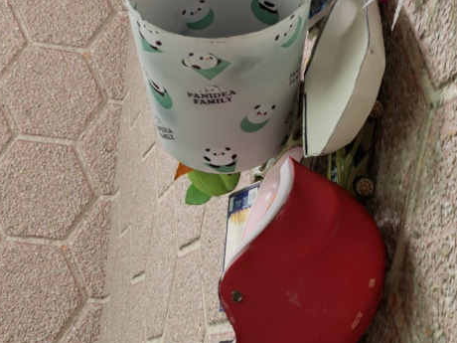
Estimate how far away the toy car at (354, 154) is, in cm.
102.2
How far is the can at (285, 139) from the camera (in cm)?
127.4
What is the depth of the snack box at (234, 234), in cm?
132.4
